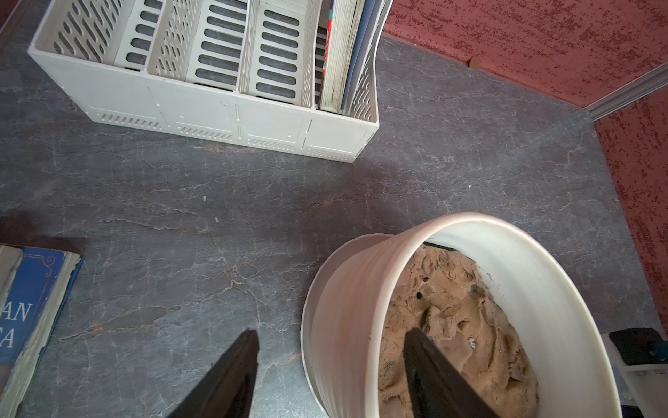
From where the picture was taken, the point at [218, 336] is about 25.0 centimeters away.
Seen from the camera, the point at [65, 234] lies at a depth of 23.6 centimeters.
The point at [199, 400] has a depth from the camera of 6.2 centimeters.
